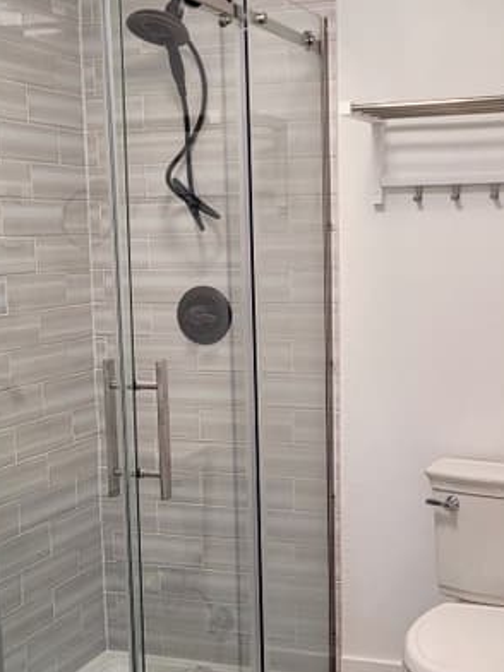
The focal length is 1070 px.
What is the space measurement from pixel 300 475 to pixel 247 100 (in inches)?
43.4

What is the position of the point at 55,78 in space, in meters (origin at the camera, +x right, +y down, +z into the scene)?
(-0.54, -0.71, 3.04)

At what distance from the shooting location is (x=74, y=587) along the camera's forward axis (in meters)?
3.03

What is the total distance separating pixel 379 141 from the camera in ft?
10.4

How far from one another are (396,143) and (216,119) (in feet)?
2.13

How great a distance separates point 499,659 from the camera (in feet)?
8.27

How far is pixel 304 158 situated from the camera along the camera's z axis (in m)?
3.16

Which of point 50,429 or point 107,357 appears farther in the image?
point 50,429

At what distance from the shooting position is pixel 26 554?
3.00 m

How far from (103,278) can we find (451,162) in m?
1.05

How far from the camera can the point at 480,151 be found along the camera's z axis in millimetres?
3084

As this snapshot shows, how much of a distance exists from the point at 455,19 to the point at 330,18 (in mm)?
380

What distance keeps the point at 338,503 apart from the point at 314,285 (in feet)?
2.27

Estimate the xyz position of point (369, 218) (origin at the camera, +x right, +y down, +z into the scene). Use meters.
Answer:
(0.35, -0.35, 3.22)

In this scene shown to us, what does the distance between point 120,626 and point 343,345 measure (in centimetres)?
114

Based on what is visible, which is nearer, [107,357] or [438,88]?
[107,357]

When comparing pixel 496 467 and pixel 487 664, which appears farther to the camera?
pixel 496 467

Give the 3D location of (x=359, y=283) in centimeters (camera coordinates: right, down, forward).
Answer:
(32, -16, 326)

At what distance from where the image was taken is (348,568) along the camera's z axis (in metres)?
3.36

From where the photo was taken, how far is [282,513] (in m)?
3.12

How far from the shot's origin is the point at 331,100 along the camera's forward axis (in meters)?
3.28
